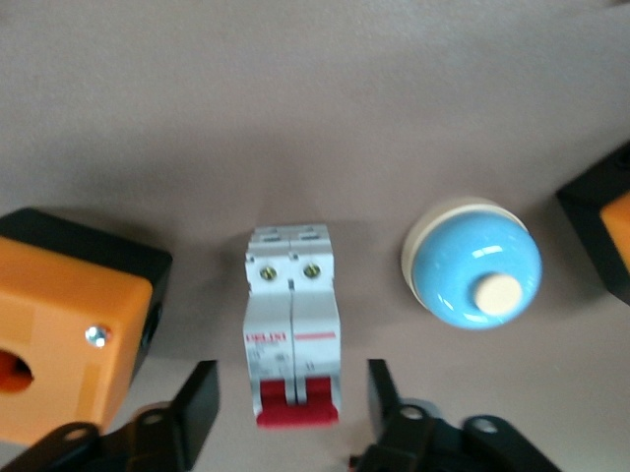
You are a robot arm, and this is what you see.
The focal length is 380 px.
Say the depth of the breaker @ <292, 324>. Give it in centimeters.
14.2 cm.

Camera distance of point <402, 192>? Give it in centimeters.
18.9 cm.

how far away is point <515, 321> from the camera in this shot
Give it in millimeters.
219 mm.

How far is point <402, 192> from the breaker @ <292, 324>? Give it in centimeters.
8.9 cm.

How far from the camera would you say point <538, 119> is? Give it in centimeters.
17.9 cm.

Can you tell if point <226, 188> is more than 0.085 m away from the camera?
Yep.

